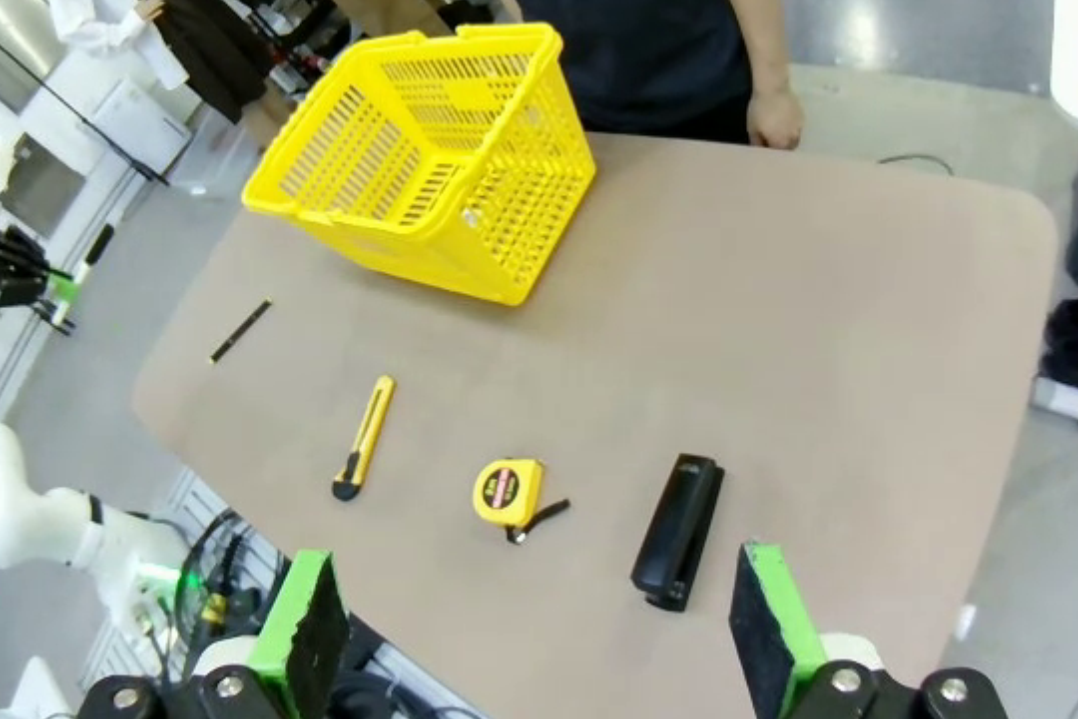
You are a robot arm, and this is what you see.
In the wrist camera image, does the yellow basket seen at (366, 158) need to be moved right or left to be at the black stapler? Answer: right
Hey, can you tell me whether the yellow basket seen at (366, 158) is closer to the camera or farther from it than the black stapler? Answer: farther
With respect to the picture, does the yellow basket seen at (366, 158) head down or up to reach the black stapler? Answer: down
